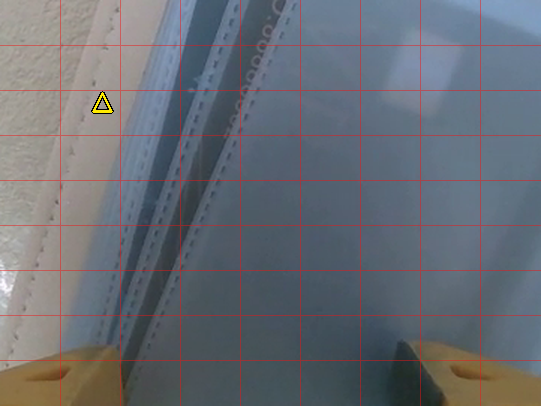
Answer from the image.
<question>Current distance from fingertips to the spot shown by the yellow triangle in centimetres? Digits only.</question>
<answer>5.1</answer>
